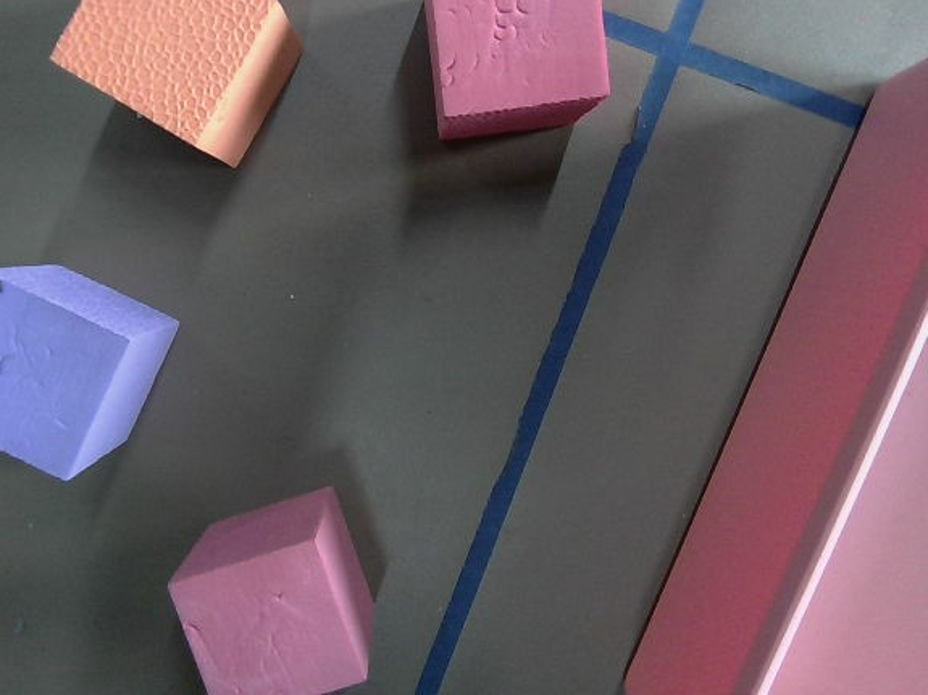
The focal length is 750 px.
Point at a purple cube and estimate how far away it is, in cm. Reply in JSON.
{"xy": [54, 357], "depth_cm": 27.4}
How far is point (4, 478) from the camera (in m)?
0.336
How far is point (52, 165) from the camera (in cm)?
32.6
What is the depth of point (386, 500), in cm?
33.7
